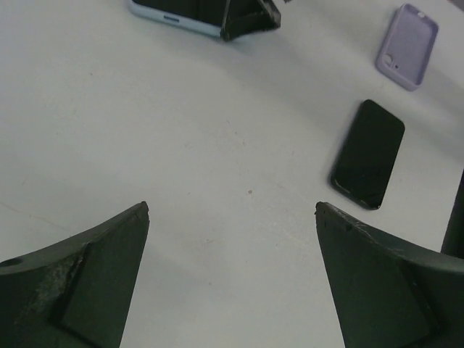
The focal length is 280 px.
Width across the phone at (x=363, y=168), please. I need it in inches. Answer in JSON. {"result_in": 2.9}
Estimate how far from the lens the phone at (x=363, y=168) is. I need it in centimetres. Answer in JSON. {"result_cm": 35.2}
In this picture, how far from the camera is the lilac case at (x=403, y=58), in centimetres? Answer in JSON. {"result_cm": 43.2}
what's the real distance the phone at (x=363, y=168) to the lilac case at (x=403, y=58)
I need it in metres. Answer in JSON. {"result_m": 0.214}
